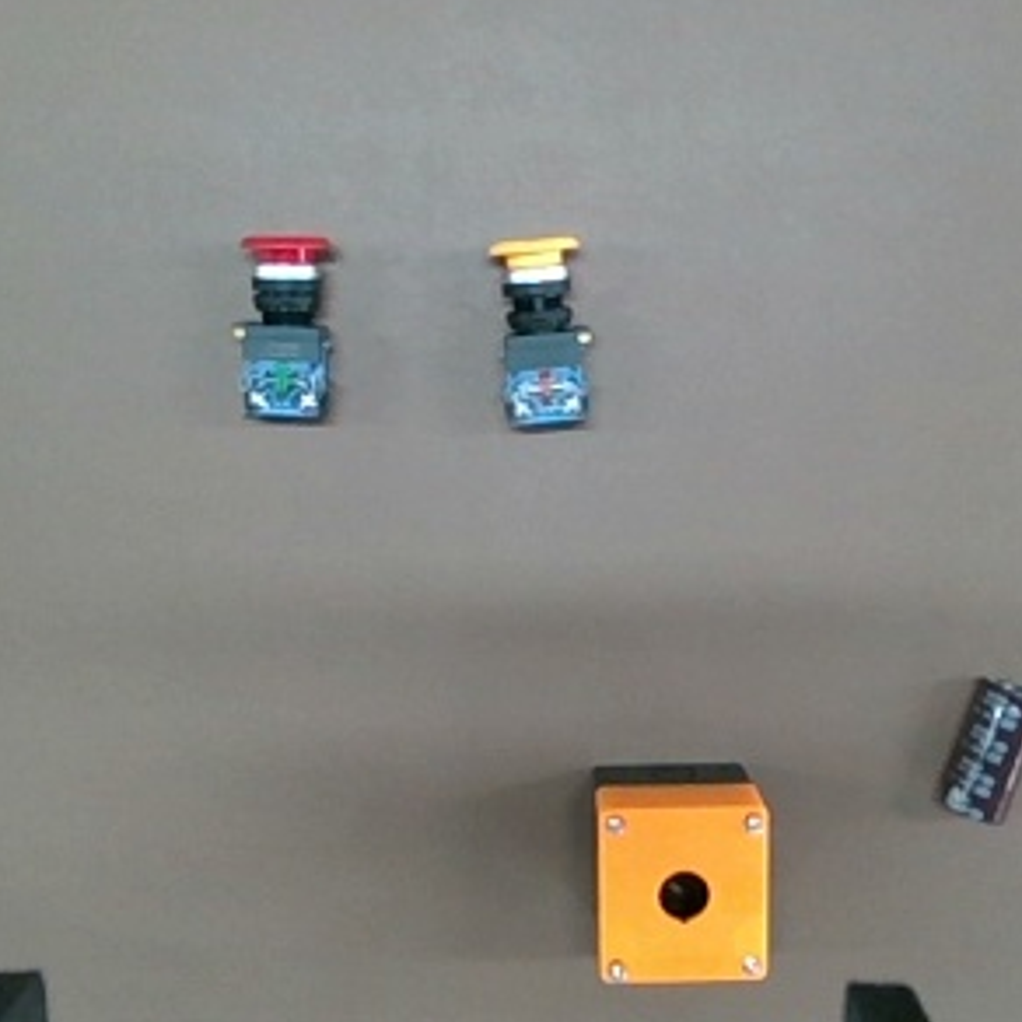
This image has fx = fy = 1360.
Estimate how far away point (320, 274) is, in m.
0.601
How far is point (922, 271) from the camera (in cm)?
60.5
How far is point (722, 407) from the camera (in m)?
0.612
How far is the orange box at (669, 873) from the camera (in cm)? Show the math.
Physical size: about 7.2 cm
Edge pixels: (600, 873), (768, 873)
Size in pixels = 768 - 600 = 168 px
Depth = focal length * physical size / size in pixels = 1360 * 7.2 / 168 = 58.3 cm
